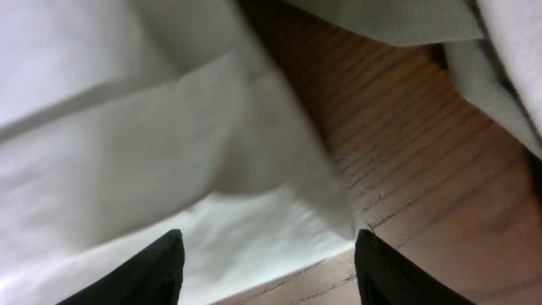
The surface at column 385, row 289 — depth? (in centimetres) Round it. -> about 7 centimetres
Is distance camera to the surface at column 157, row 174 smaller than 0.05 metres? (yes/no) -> no
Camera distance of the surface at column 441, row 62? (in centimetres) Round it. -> about 10 centimetres
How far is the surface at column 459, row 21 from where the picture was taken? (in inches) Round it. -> about 3 inches
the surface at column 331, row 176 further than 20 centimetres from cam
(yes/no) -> no
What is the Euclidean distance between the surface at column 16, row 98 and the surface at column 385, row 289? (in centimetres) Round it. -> about 14 centimetres
